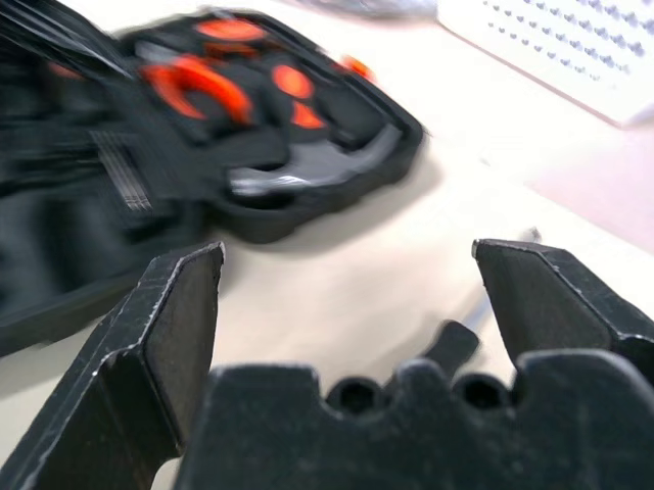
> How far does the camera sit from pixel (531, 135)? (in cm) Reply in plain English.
The camera sees pixel (531, 135) at a depth of 32.0cm.
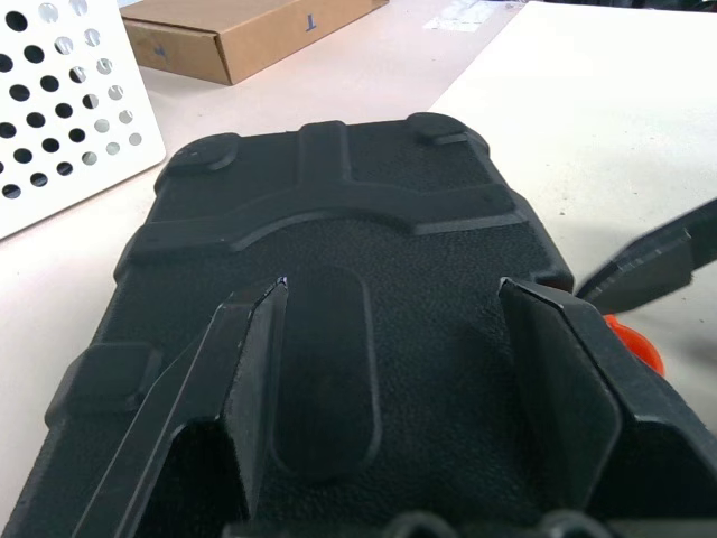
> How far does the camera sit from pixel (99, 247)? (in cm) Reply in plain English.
The camera sees pixel (99, 247) at a depth of 22.9cm.
